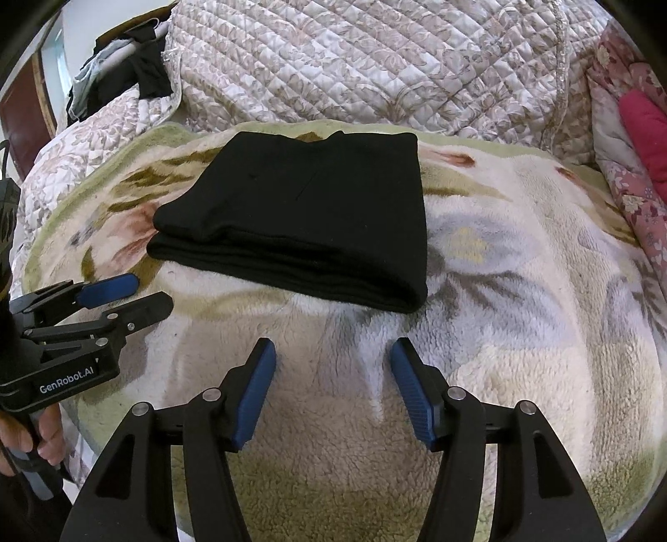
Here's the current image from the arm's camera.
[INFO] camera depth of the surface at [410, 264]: 120 millimetres
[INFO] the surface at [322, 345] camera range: 124 millimetres
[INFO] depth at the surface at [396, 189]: 163 millimetres
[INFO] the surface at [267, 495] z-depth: 77 millimetres
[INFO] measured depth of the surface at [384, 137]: 220 millimetres
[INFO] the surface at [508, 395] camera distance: 89 millimetres
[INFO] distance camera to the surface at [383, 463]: 83 millimetres
